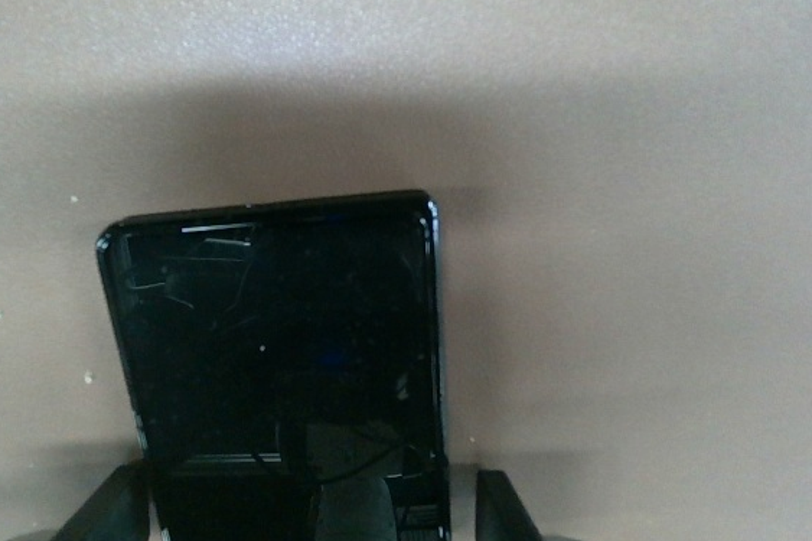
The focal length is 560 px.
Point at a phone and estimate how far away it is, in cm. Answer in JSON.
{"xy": [279, 326], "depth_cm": 12.0}
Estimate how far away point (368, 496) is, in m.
0.133
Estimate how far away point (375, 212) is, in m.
0.113
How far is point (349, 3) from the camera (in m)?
0.107
